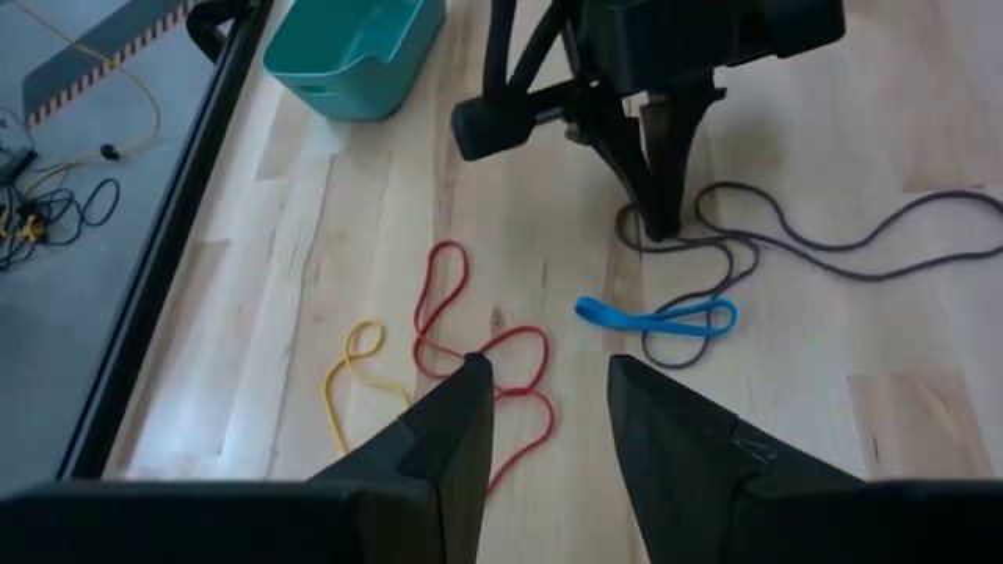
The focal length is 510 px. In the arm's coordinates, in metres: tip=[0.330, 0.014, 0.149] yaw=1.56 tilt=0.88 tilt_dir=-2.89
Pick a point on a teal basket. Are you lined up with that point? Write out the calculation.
Teal basket: pixel (350, 32)
Going straight down, the gripper lands at: (627, 477)
Offset right in the picture: about -0.197 m
Offset up in the picture: about 0.380 m
Picture right, in the arm's axes = (cos(yaw), sin(yaw)) = (cos(1.56), sin(1.56)) = (0.011, 1.000)
Picture up, in the arm's axes = (-sin(yaw), cos(yaw)) = (-1.000, 0.011)
Move = offset right * picture right + offset up * picture up = -0.197 * (0.011, 1.000) + 0.380 * (-1.000, 0.011) = (-0.382, -0.193) m
Goal = tip + move = (0.330, 0.014) + (-0.382, -0.193) = (-0.052, -0.179) m
Length of the move = sqrt((-0.382)^2 + (-0.193)^2) = 0.428 m
Lined up (within 0.02 m)? 0.428 >= 0.02, so no
